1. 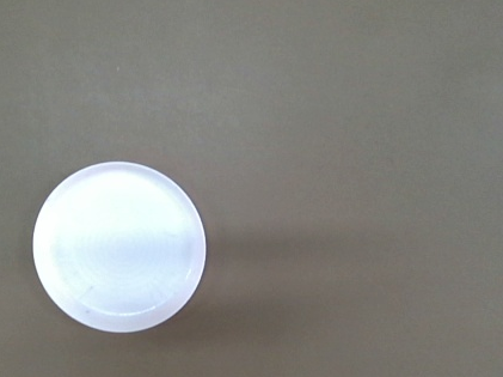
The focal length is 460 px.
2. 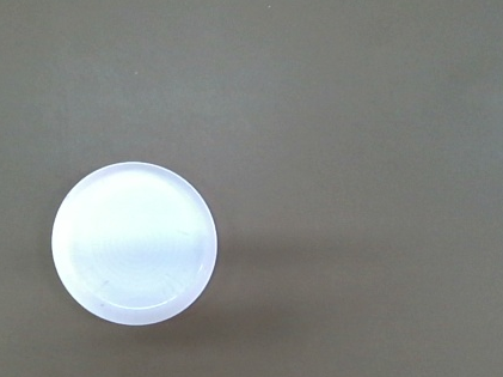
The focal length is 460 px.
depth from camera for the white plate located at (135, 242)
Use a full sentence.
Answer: The depth of the white plate located at (135, 242) is 53.8 cm.
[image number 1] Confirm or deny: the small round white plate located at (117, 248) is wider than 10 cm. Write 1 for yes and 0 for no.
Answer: 1
